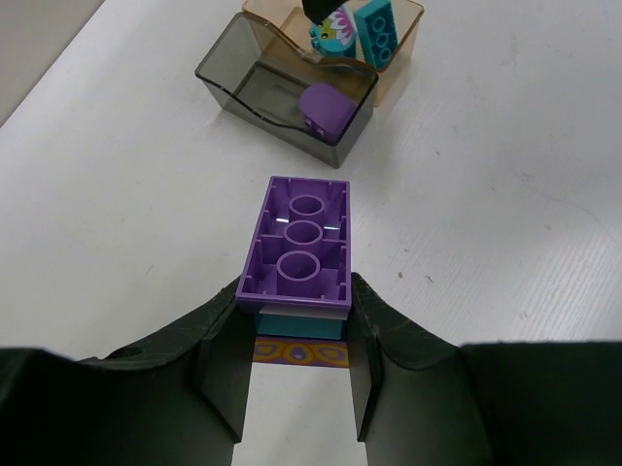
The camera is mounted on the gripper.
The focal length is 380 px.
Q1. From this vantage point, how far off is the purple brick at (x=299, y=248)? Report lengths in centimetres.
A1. approximately 12.6 centimetres

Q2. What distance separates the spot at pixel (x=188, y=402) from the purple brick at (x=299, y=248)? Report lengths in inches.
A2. approximately 2.6 inches

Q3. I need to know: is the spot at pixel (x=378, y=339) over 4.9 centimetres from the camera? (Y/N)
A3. Y

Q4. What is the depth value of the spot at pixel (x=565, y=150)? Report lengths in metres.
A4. approximately 0.364 metres

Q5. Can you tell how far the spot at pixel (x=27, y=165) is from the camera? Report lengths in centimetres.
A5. approximately 43.3 centimetres

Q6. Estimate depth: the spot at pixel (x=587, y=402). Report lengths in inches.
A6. approximately 1.2 inches

